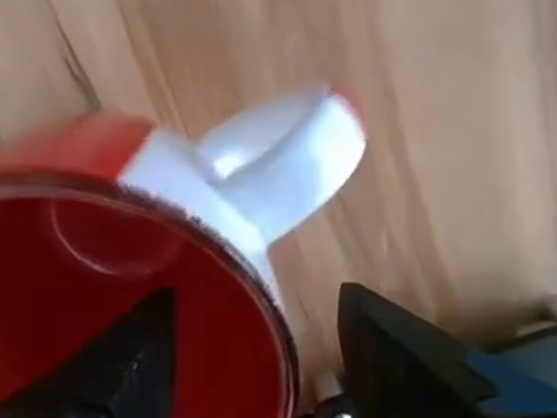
> which is deeper the spot at (126, 409) or the spot at (372, 188)
Answer in a sentence.
Of the spot at (126, 409) and the spot at (372, 188), the one farther from the camera is the spot at (372, 188).
> How far from the camera would you say the spot at (480, 267) is? [centimetres] Answer in a sentence.
Measured from the camera, the spot at (480, 267) is 21.8 cm away.
> From the camera's point of view, is the spot at (347, 242) more than 30 cm away? Answer yes or no.
No.
> Camera-to-spot at (393, 203) range? [centimetres] Answer in a sentence.
From the look of it, the spot at (393, 203) is 20.1 cm from the camera.
> Guess how far the spot at (420, 313) is from the lens. [centimetres] Answer in a sentence.
Seen from the camera, the spot at (420, 313) lies at a depth of 22.2 cm.
> In this picture, how far from the camera is the spot at (546, 226)? [centimetres] Answer in a sentence.
Relative to the camera, the spot at (546, 226) sits at a depth of 21.6 cm.
